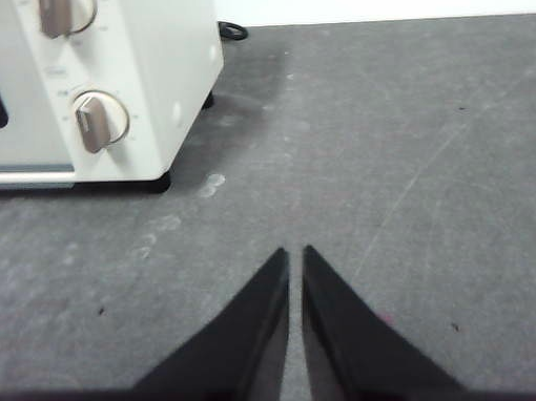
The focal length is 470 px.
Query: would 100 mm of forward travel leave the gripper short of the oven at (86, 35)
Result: Yep.
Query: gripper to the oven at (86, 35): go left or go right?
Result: left
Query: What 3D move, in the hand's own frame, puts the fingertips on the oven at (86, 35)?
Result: Left 121 mm, up 33 mm, forward 178 mm.
